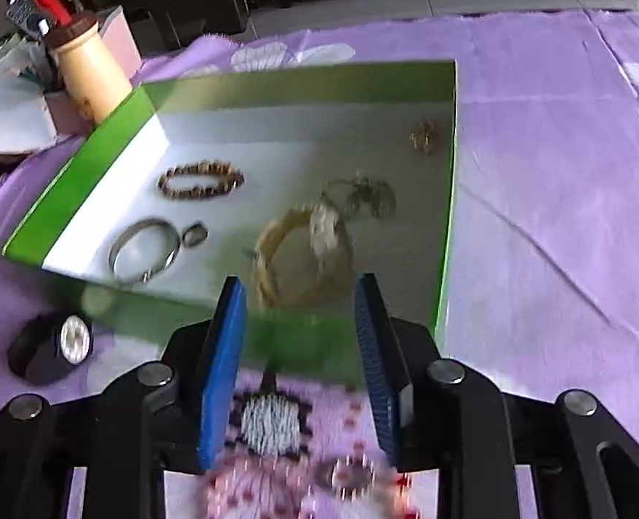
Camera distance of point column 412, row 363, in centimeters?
8.9 cm.
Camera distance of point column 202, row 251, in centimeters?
31.3 cm.
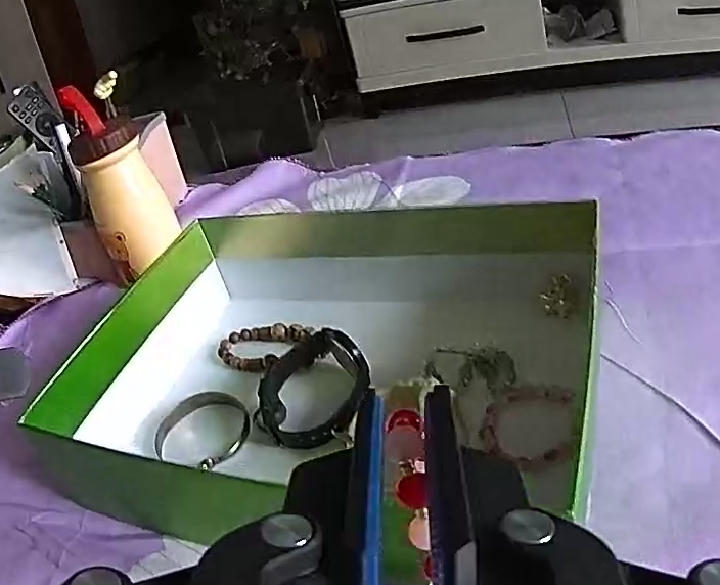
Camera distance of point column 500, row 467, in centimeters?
10.2 cm.
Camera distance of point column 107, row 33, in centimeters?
301.6 cm.
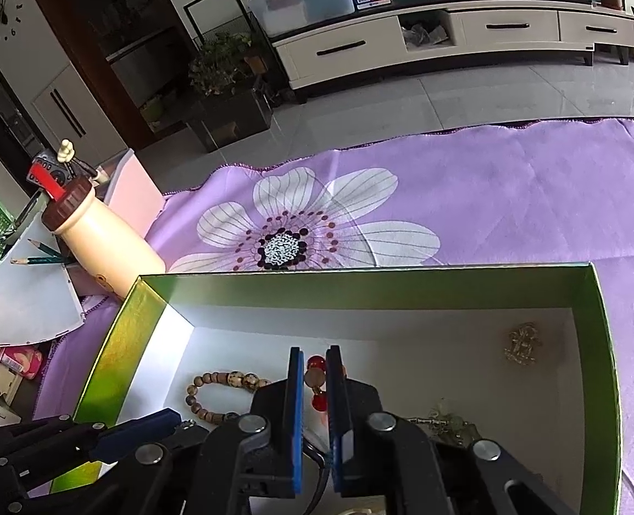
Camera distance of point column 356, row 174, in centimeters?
33.3 cm.
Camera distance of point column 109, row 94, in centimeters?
195.8 cm.
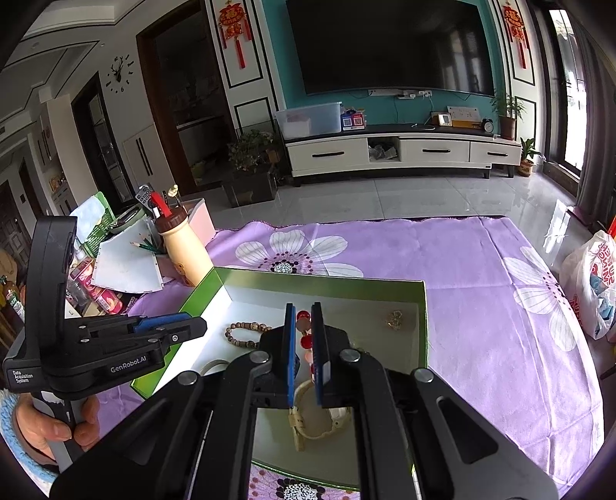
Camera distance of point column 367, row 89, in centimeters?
151.5 cm.
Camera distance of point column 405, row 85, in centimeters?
142.1 cm.
